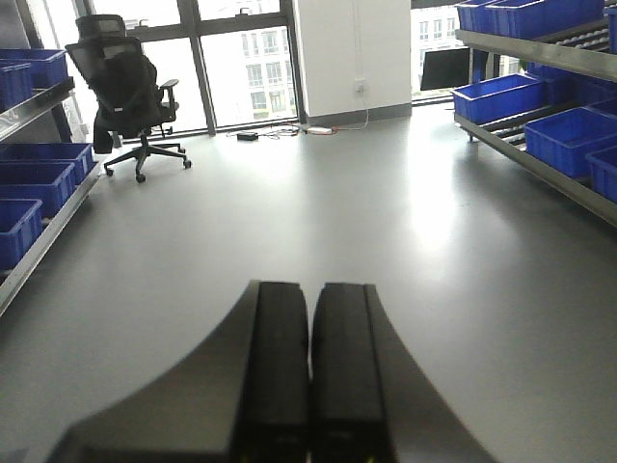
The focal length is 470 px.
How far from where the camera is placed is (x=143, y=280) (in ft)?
6.850

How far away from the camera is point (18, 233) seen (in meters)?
1.876

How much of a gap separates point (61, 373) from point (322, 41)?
10.119 feet

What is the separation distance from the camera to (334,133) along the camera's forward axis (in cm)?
384.0

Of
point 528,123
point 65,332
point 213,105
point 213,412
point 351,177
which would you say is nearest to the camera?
point 213,412

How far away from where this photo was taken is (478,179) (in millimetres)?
2682

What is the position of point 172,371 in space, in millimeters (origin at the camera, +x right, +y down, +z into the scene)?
(-21, 27, 80)

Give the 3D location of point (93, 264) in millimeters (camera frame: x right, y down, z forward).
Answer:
(-964, 257, 2270)

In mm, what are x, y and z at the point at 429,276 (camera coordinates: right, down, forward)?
(517, 260, 1883)

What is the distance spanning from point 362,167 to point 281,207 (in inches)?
27.81

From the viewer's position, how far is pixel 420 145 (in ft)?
10.971

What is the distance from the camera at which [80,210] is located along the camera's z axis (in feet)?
9.546

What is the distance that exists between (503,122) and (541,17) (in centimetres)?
72.6

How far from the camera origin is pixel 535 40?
2.250 m

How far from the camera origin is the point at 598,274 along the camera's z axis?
5.852ft

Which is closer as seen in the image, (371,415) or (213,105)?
(371,415)

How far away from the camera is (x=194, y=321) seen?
1780mm

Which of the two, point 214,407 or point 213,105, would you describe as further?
point 213,105

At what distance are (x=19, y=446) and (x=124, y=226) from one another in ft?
4.709

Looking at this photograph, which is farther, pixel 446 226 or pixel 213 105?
pixel 213 105

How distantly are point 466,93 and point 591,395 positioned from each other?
2284mm

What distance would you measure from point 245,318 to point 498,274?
1.930 meters

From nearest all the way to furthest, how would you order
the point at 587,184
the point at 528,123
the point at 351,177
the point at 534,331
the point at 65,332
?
the point at 534,331 < the point at 65,332 < the point at 587,184 < the point at 528,123 < the point at 351,177
